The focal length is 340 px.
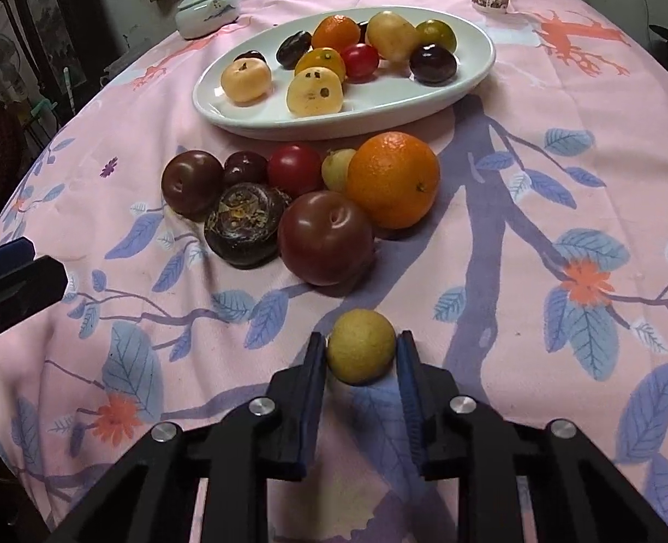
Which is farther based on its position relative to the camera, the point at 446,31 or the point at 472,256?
the point at 446,31

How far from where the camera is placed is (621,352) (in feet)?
0.33

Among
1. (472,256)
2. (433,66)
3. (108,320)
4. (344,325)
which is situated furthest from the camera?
(433,66)

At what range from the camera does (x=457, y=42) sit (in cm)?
23.5

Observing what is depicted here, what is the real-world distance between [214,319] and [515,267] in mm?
141

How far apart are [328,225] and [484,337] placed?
0.08 meters

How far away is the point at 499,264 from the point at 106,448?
0.20m

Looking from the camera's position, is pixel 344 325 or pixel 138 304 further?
pixel 138 304

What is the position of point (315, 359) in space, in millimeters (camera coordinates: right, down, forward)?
(-6, 29, 108)

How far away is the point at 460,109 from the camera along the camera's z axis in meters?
0.20

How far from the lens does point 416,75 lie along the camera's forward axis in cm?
22.0

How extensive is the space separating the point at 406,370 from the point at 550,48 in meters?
0.35

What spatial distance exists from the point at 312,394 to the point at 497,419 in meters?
0.05

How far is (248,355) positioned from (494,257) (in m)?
0.12

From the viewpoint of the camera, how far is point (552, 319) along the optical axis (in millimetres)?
118

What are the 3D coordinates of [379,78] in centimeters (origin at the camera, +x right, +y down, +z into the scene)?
(3.4, -15.5, 23.7)

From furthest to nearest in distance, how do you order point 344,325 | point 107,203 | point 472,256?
point 107,203 → point 472,256 → point 344,325

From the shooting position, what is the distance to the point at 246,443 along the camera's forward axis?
67mm

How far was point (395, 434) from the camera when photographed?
11.3 centimetres

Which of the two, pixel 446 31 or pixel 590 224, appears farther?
pixel 446 31

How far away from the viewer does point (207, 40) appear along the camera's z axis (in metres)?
0.45

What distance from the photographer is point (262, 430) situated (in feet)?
0.25

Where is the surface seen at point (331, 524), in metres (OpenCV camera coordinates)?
(-0.003, 0.088, 0.093)
